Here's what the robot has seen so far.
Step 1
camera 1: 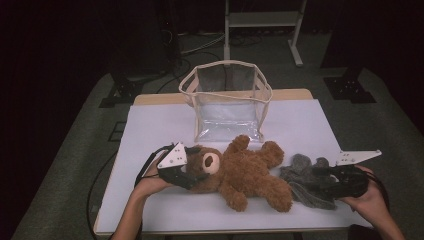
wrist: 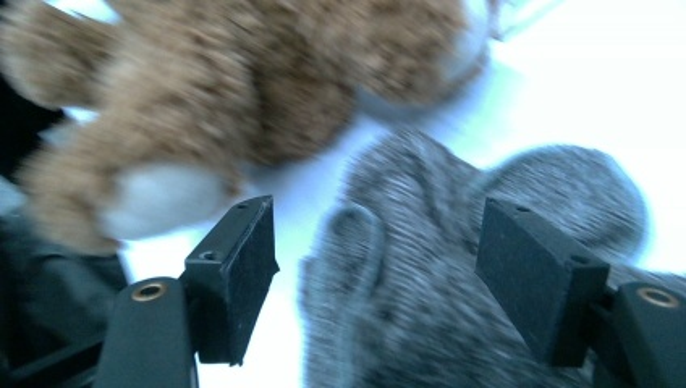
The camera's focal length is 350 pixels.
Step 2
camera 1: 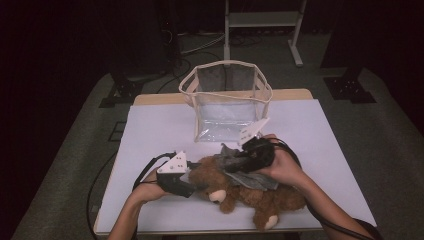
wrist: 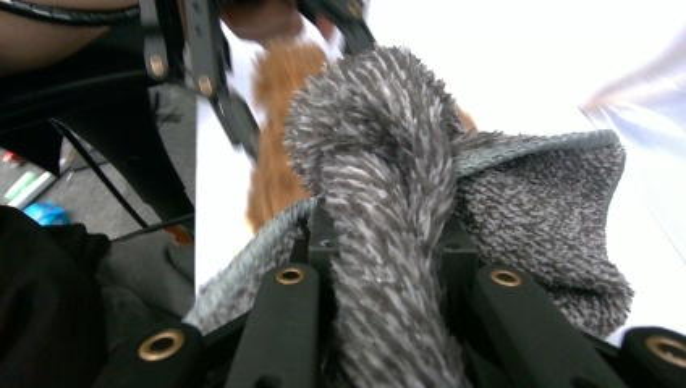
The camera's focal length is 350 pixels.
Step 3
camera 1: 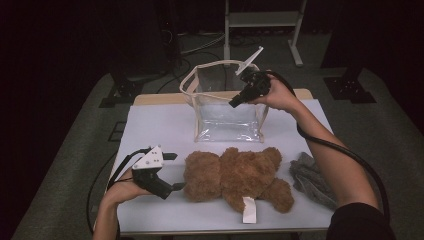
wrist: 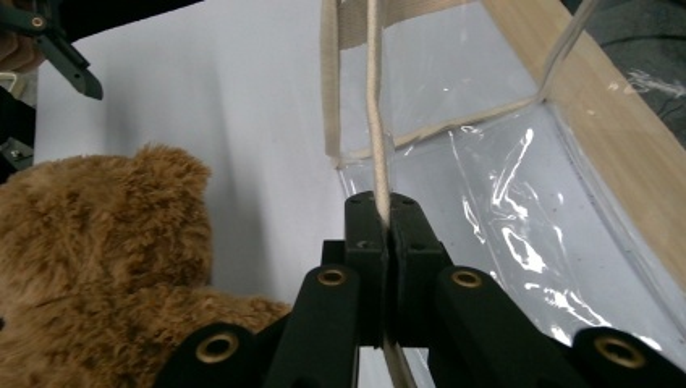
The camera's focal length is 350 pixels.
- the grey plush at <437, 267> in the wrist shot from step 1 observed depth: 0.158 m
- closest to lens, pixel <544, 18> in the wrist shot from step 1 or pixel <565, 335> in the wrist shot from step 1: Pixel <565, 335> in the wrist shot from step 1
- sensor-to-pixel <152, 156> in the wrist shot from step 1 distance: 0.155 m
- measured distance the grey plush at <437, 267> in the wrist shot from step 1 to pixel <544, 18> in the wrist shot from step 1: 0.202 m
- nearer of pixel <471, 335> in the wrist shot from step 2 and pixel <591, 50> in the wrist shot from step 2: Pixel <471, 335> in the wrist shot from step 2
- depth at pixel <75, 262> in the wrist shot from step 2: 0.279 m
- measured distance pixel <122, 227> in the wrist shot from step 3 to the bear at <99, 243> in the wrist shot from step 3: 0.014 m
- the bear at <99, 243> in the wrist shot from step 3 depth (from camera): 0.192 m
